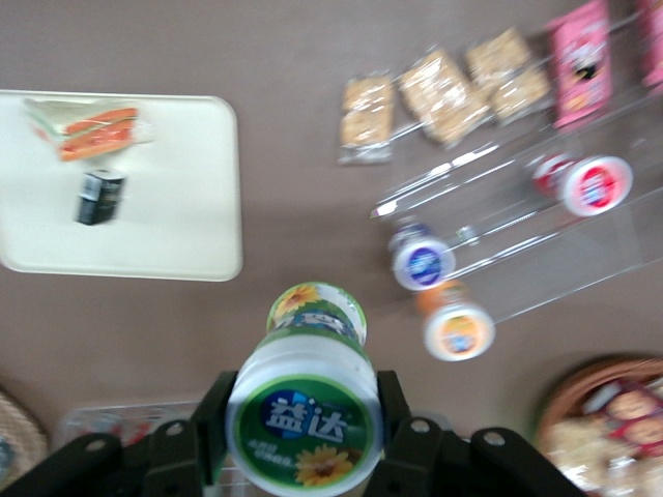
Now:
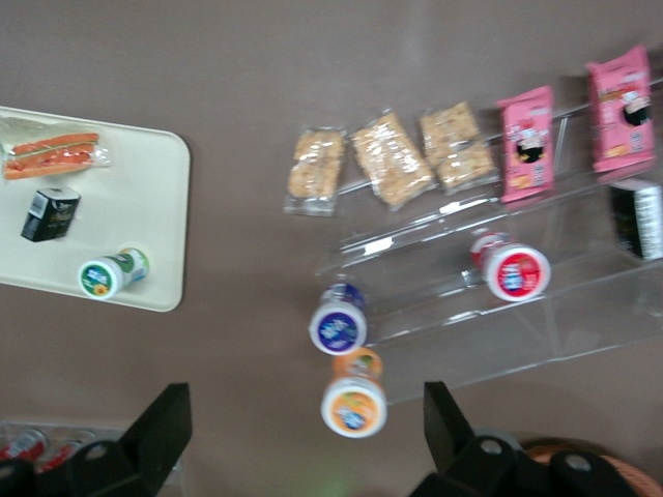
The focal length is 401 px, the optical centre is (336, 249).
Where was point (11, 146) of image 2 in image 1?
[62, 126]
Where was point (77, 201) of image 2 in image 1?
[123, 180]
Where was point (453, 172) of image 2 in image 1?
[507, 102]
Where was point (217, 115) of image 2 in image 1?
[258, 74]
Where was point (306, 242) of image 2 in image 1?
[360, 193]
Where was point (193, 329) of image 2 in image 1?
[255, 295]
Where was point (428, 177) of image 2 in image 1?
[482, 110]
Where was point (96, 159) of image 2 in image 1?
[139, 135]
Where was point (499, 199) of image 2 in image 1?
[553, 124]
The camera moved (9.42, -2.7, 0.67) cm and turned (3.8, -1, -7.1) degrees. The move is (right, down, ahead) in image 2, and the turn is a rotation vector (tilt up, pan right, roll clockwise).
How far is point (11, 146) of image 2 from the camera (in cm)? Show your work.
In image 1: (62, 126)
Lens distortion: small
With the camera's turn undone = (62, 126) rotated by (-3.8, 1, 7.1) degrees = (93, 124)
Shift in x = 93 - 11 = 82 px
Pixels from centre = 93 - 336 = -243 px
Depth = (focal length * move right - pixels from centre * move ahead) / shift = (401 * 9.42 - (-243) * 0.67) / 82 = (3777.42 - (-162.81)) / 82 = 3940.23 / 82 = 48.1 cm
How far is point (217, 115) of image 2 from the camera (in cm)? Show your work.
In image 1: (258, 74)
Lens distortion: small
With the camera's turn undone = (258, 74) rotated by (-3.8, 1, 7.1) degrees = (287, 98)
Shift in x = 287 - 217 = 70 px
Pixels from centre = 287 - 336 = -49 px
Depth = (focal length * move right - pixels from centre * move ahead) / shift = (401 * 9.42 - (-49) * 0.67) / 70 = (3777.42 - (-32.83)) / 70 = 3810.25 / 70 = 54.4 cm
